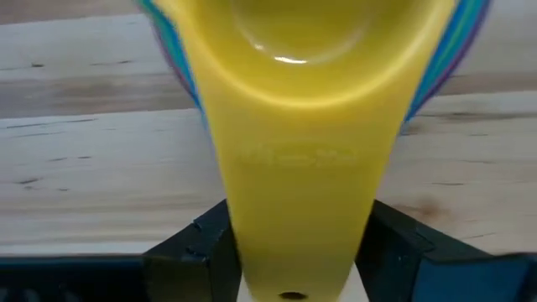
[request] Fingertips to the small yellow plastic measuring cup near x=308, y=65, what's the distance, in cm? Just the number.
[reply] 6.4
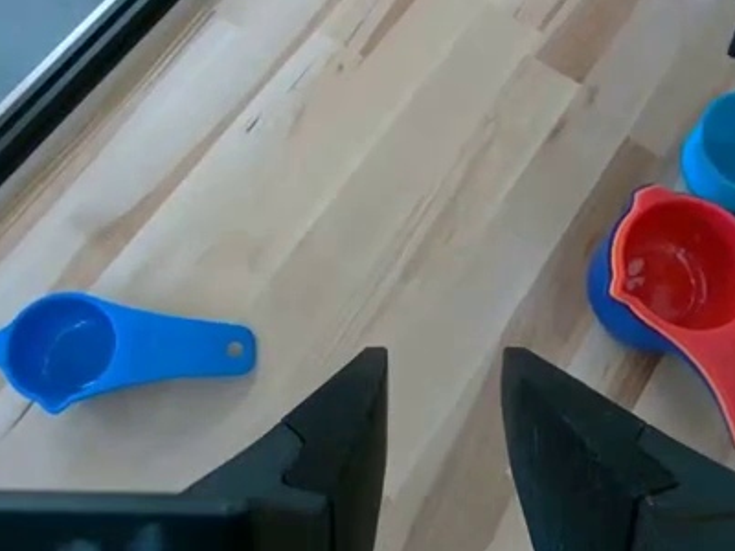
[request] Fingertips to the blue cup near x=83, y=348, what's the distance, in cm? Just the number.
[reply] 30.0
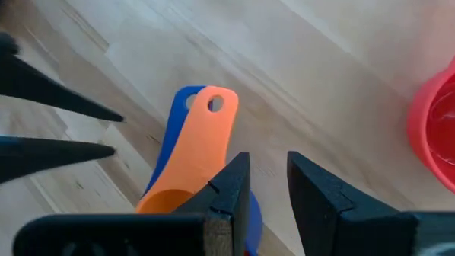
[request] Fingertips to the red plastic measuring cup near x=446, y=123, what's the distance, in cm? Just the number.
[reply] 12.0
